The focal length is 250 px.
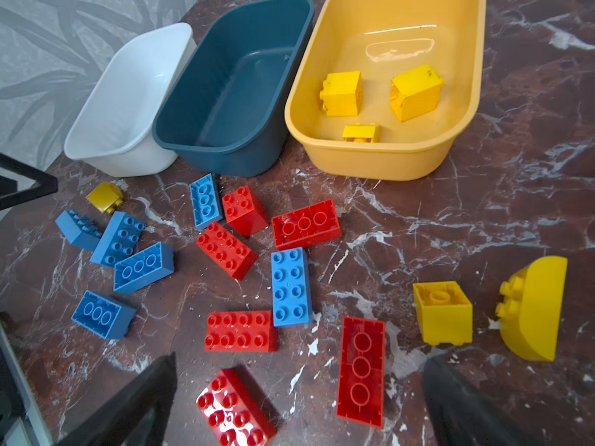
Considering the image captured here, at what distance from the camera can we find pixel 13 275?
1.239ft

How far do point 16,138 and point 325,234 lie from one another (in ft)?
2.109

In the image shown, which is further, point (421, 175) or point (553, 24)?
point (553, 24)

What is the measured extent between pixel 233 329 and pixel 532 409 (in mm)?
223

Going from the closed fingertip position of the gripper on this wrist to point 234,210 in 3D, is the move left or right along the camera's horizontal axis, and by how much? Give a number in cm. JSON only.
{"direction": "left", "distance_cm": 6.1}

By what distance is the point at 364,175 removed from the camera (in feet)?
0.827

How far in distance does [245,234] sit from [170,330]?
0.123 meters

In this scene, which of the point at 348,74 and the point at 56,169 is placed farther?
the point at 56,169

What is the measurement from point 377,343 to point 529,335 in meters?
0.093

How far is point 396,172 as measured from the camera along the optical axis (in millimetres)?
234

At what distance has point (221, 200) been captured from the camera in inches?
12.50

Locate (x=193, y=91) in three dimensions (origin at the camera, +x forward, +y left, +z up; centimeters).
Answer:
(35.2, 14.6, 17.2)

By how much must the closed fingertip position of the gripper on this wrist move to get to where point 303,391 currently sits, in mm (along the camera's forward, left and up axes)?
(114, -7, -80)

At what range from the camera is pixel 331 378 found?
0.206 meters

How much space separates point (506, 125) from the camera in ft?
0.816

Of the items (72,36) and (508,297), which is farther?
(72,36)

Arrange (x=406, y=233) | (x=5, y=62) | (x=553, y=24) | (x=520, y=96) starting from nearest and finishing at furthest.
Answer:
(x=406, y=233) → (x=520, y=96) → (x=553, y=24) → (x=5, y=62)

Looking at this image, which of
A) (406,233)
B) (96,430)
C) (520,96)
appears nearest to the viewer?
(96,430)

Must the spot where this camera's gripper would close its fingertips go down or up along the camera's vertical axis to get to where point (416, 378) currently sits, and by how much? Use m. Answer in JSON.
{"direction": "down", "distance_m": 0.059}

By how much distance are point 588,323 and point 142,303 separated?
0.397 meters

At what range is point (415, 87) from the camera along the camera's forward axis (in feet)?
0.837

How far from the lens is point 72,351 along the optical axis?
0.952 feet

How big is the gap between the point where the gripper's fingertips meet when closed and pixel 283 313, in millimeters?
125

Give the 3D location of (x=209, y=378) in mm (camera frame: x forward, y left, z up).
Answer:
(233, 83, -136)

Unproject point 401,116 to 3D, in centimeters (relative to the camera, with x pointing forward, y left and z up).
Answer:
(27.4, -11.2, 10.8)

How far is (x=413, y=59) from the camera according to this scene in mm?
312

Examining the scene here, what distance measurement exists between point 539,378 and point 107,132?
581 mm
